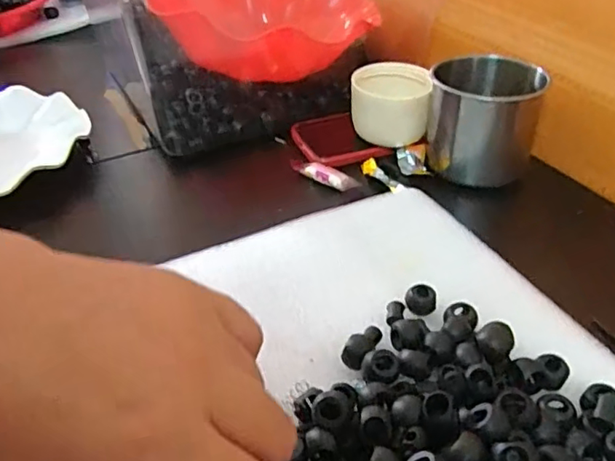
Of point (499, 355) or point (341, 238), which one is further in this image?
point (341, 238)

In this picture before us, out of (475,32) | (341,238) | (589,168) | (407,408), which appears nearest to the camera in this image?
(407,408)

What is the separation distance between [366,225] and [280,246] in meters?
0.061

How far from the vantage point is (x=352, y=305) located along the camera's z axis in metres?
0.327

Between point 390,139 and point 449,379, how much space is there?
9.81 inches

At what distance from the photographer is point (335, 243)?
374mm

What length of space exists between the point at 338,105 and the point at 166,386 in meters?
0.409

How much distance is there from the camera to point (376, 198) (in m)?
0.417

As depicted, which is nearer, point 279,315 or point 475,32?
point 279,315

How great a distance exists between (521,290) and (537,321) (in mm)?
28

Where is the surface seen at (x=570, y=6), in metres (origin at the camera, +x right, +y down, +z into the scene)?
(0.189, -0.161, 0.411)

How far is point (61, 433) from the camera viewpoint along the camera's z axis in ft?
0.465

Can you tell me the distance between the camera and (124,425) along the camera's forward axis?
0.472ft

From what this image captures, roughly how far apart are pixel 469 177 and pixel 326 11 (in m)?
0.294

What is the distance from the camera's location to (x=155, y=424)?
14.6 centimetres

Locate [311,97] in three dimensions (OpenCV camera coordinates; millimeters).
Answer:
(3, -125, 536)

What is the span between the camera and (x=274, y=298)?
33.7 cm

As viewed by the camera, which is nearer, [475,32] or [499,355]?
[499,355]

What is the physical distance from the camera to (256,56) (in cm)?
54.1

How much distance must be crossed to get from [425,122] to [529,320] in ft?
0.640

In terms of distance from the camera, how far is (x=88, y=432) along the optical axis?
142mm

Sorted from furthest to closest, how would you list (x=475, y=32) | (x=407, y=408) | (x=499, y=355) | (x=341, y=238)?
(x=475, y=32)
(x=341, y=238)
(x=499, y=355)
(x=407, y=408)

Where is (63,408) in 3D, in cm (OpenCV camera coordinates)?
(-6.1, 4.5, 14.4)
